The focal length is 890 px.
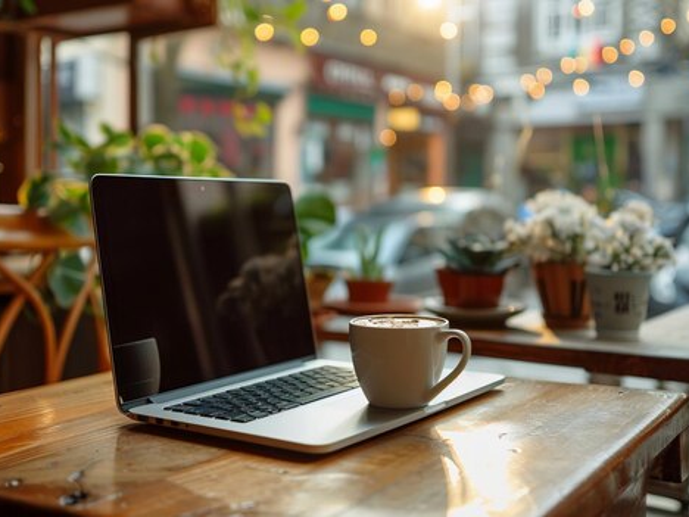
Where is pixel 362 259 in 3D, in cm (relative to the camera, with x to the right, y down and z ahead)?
(5, 0, 222)

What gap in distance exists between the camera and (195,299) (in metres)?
1.16

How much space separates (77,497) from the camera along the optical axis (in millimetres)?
755

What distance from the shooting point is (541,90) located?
49.7 ft

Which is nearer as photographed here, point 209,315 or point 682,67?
point 209,315

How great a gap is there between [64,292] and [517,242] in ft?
3.71

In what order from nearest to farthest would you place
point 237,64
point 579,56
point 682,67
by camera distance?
point 237,64 < point 682,67 < point 579,56

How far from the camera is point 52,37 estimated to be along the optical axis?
3142mm

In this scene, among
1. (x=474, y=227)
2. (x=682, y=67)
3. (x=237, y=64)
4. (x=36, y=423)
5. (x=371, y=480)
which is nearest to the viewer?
(x=371, y=480)

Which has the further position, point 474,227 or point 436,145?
point 436,145

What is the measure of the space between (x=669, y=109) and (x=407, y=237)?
10.5 m

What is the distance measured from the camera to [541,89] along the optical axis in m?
15.1

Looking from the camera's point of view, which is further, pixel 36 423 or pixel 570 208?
pixel 570 208

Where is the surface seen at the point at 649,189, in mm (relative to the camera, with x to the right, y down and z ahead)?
(5371, -1216, 15693)

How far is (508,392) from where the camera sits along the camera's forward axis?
1.20 metres

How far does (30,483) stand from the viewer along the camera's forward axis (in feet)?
2.61

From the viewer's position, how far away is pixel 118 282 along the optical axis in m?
1.06

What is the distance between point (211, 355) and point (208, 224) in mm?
181

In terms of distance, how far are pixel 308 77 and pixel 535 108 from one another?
6585 millimetres

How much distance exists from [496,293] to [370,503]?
1.32m

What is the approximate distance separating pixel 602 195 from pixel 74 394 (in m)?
2.02

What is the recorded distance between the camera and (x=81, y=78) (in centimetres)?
805

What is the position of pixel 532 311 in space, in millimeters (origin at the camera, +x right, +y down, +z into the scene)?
(494, 139, 2346)
